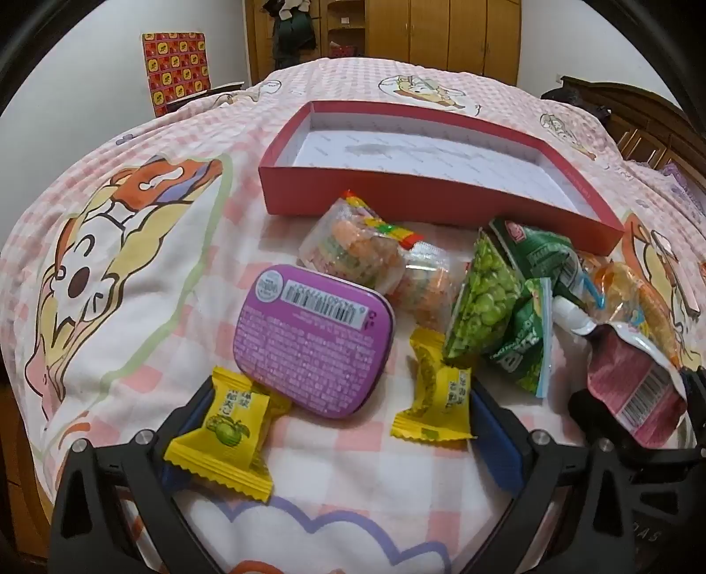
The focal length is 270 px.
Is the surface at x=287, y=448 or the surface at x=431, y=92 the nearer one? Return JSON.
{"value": "surface at x=287, y=448"}
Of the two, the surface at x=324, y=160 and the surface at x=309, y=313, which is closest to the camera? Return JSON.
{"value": "surface at x=309, y=313"}
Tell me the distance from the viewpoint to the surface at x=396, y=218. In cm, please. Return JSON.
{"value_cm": 15}
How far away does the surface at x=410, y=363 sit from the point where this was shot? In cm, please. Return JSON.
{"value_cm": 10}
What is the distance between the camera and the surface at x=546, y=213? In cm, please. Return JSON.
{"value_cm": 13}
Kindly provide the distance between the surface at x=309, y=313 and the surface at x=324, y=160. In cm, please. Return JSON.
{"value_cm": 16}
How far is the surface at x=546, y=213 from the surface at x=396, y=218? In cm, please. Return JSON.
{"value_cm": 10}
